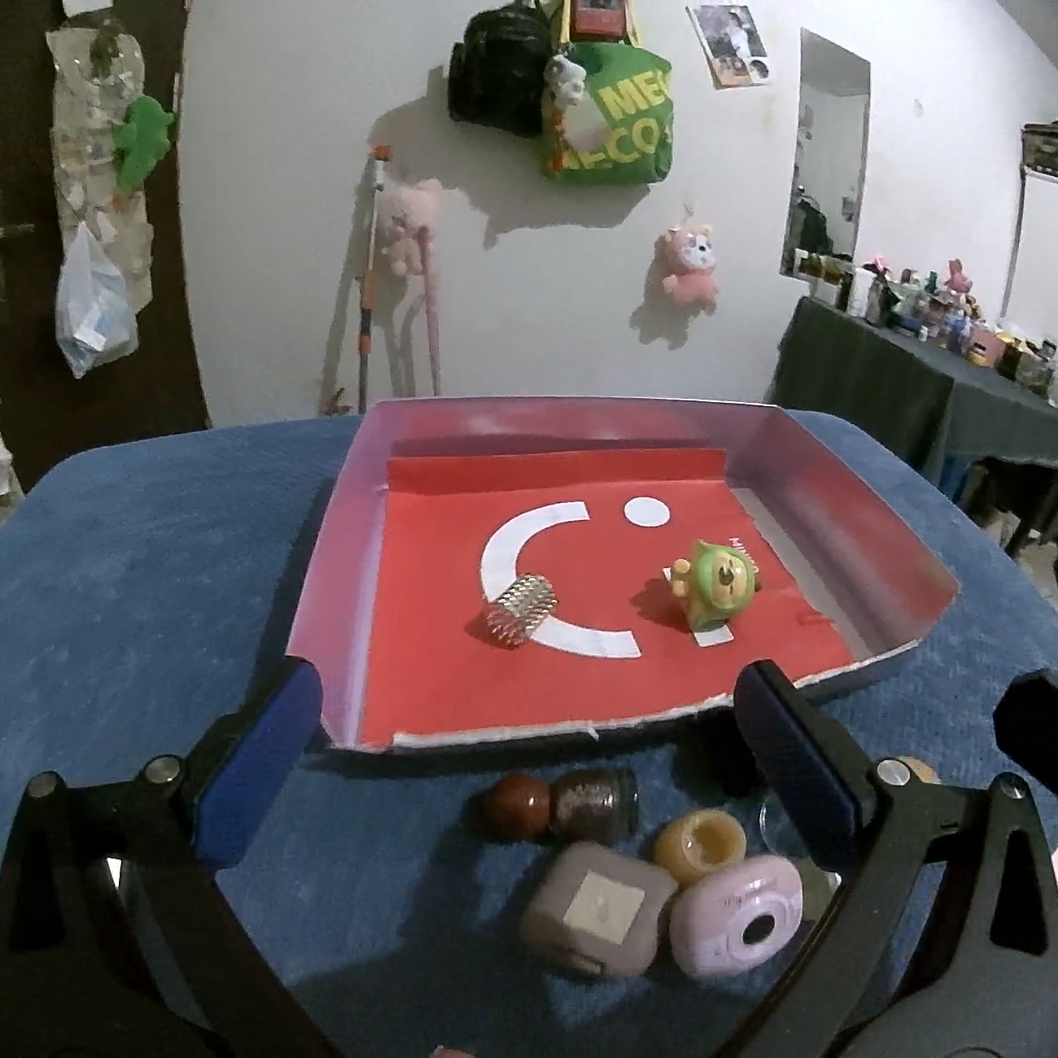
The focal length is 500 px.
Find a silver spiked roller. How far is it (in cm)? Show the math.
Location: (522, 611)
Edges: (492, 636), (550, 584)
Size in the image = sqrt((550 - 492)^2 + (636 - 584)^2) = 78 px
True size: about 4.0 cm
Distance from the camera = focal length * true size / size in the image = 500 * 4.0 / 78 = 25.6 cm
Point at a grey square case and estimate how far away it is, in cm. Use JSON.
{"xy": [599, 908], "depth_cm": 13.1}
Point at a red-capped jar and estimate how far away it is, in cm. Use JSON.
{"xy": [558, 804], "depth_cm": 16.2}
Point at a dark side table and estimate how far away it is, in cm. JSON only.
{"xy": [929, 391], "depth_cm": 83.7}
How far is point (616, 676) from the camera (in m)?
0.235
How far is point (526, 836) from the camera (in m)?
0.161
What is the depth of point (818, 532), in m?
0.320
